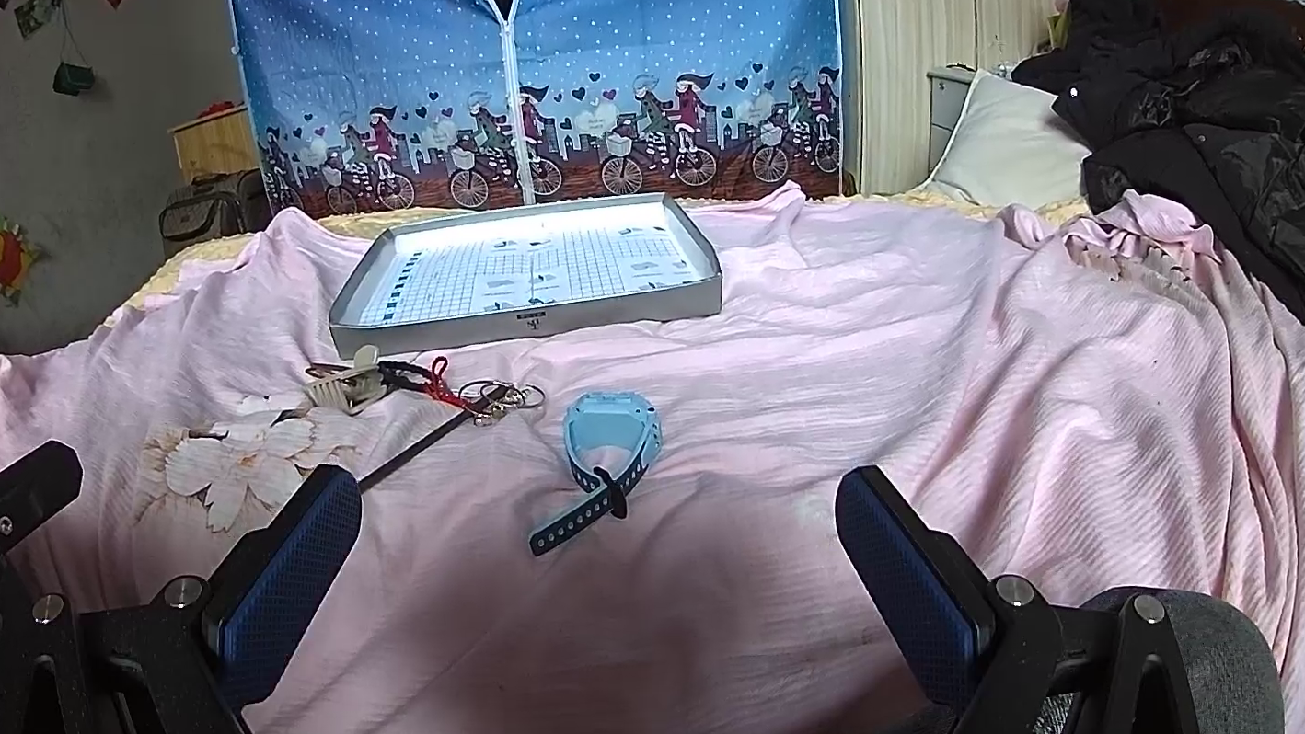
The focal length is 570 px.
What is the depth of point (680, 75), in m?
1.16
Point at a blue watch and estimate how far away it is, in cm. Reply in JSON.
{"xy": [620, 417], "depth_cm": 31.5}
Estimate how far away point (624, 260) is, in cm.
57.8
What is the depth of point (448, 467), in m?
0.29
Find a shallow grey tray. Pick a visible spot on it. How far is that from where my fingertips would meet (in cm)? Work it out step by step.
Where the fingertips would meet: at (603, 465), depth ~ 12.9 cm
Shallow grey tray: at (616, 259), depth ~ 57.8 cm
Forward = object depth - fingertip depth = 57.8 - 12.9 = 44.9 cm
Right of the fingertips ~ 1.6 cm
Down from the fingertips ~ -8.7 cm
Total distance = sqrt(forward**2 + right**2 + down**2) = sqrt(44.9**2 + 1.6**2 + (-8.7)**2) = 45.8 cm
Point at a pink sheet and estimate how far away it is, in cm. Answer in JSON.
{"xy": [712, 658], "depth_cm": 18.4}
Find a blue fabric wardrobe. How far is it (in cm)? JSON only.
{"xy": [662, 48], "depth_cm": 112.9}
